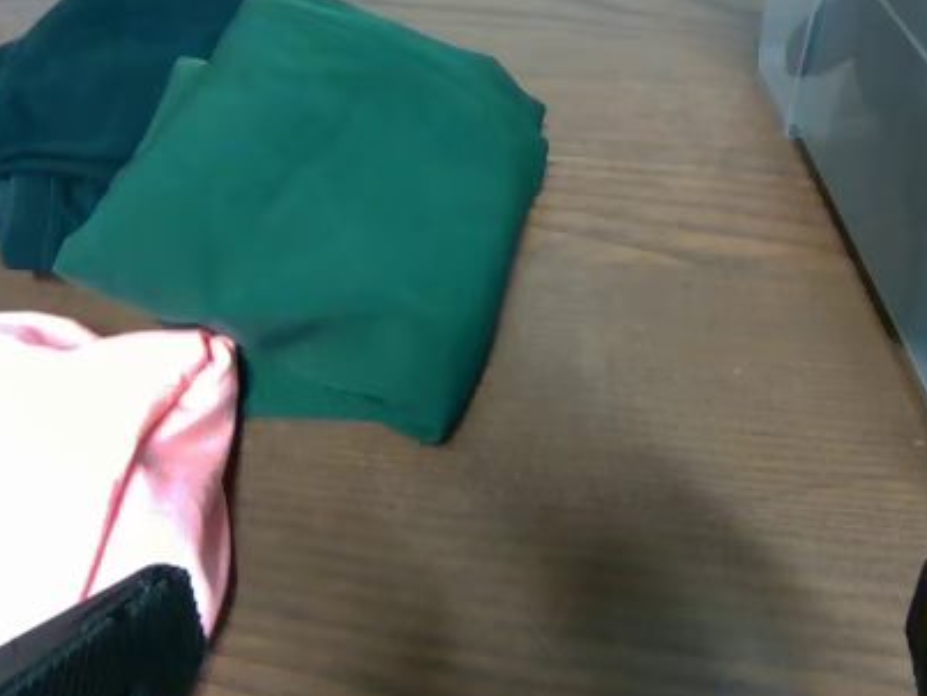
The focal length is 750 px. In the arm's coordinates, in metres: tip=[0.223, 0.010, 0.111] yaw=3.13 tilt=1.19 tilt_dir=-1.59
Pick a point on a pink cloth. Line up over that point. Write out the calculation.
Pink cloth: at (10, 439)
Where the gripper would land: below the image
Offset right in the image ≈ -0.142 m
Offset up in the image ≈ 0.074 m
Image right, in the arm's axes = (cos(yaw), sin(yaw)) = (cos(3.13), sin(3.13)) = (-1.000, 0.012)
Image up, in the arm's axes = (-sin(yaw), cos(yaw)) = (-0.012, -1.000)
Move = offset right · image right + offset up · image up = -0.142 · (-1.000, 0.012) + 0.074 · (-0.012, -1.000) = (0.141, -0.076) m
Goal = tip + move = (0.223, 0.010) + (0.141, -0.076) = (0.364, -0.066) m
Distance to move = √(0.141² + (-0.076)²) = 0.160 m
Lined up before moving (within 0.02 m)? 0.160 ≥ 0.02, so no
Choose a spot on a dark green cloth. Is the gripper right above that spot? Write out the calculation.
Dark green cloth: at (307, 222)
Where the gripper would land: below the image
Offset right in the image ≈ -0.072 m
Offset up in the image ≈ 0.147 m
Image right, in the arm's axes = (cos(yaw), sin(yaw)) = (cos(3.13), sin(3.13)) = (-1.000, 0.012)
Image up, in the arm's axes = (-sin(yaw), cos(yaw)) = (-0.012, -1.000)
Move = offset right · image right + offset up · image up = -0.072 · (-1.000, 0.012) + 0.147 · (-0.012, -1.000) = (0.070, -0.148) m
Goal = tip + move = (0.223, 0.010) + (0.070, -0.148) = (0.293, -0.138) m
Distance to move = √(0.070² + (-0.148)²) = 0.164 m
Lined up (within 0.02 m)? 0.164 ≥ 0.02, so no
